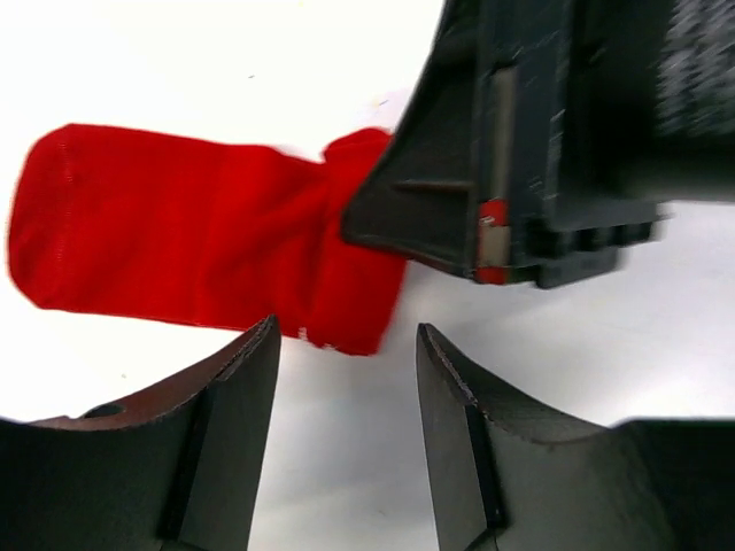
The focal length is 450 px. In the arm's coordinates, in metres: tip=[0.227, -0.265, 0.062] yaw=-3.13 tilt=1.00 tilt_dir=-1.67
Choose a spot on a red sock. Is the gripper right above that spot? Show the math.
Red sock: at (136, 224)
Going straight down, the gripper lands at: (337, 331)
Error right in the image ≈ -0.084 m
Error up in the image ≈ 0.044 m
Image right, in the arm's axes = (cos(yaw), sin(yaw)) = (cos(-3.13), sin(-3.13)) = (-1.000, -0.012)
Image up, in the arm's axes = (-sin(yaw), cos(yaw)) = (0.012, -1.000)
Move = error right × image right + error up × image up = -0.084 × (-1.000, -0.012) + 0.044 × (0.012, -1.000) = (0.085, -0.043) m
Goal = tip + move = (0.227, -0.265) + (0.085, -0.043) = (0.312, -0.308) m
Length of the move = √(0.085² + (-0.043)²) = 0.095 m
Lined up (within 0.02 m)? 0.095 ≥ 0.02, so no
